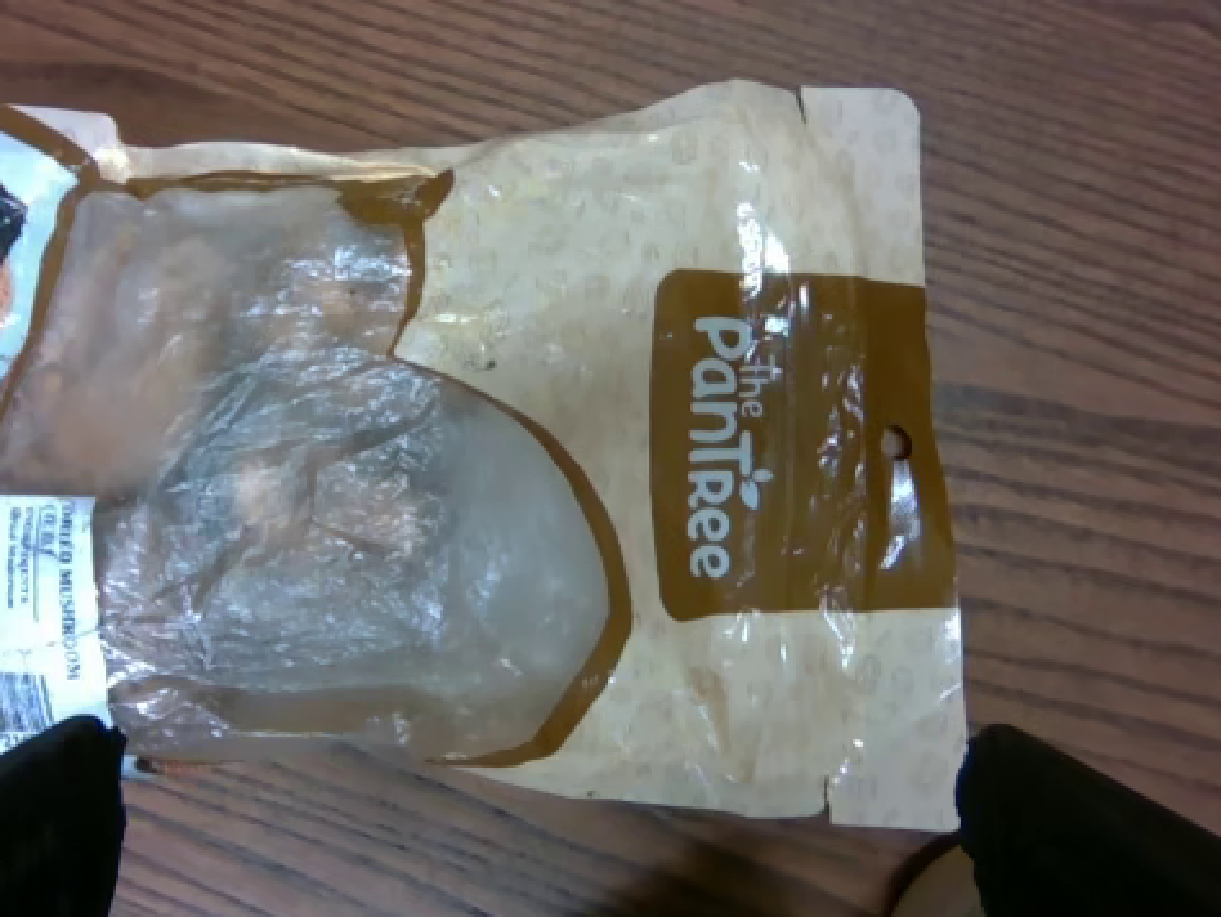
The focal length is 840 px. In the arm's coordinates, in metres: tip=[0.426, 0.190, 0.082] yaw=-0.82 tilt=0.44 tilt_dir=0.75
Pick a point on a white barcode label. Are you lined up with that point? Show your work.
White barcode label: at (16, 616)
Spot straight below the gripper: (561, 647)
Offset right in the image ≈ -0.099 m
Offset up in the image ≈ 0.006 m
Image right, in the arm's axes = (cos(yaw), sin(yaw)) = (cos(-0.82), sin(-0.82)) = (0.682, -0.731)
Image up, in the arm's axes = (-sin(yaw), cos(yaw)) = (0.731, 0.682)
Move = offset right × image right + offset up × image up = -0.099 × (0.682, -0.731) + 0.006 × (0.731, 0.682) = (-0.063, 0.076) m
Target = tip + move = (0.426, 0.190) + (-0.063, 0.076) = (0.363, 0.266) m
Distance to move = √((-0.063)² + 0.076²) = 0.099 m
Lined up (within 0.02 m)? 0.099 ≥ 0.02, so no
